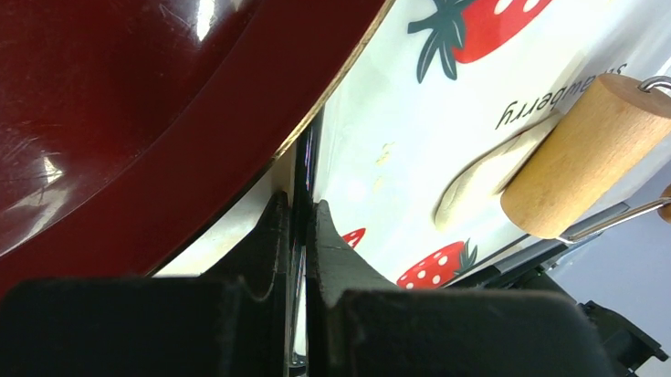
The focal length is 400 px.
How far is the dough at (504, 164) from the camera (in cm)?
23.6
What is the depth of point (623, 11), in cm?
18.5
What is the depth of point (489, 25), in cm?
14.0
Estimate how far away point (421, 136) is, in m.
0.167
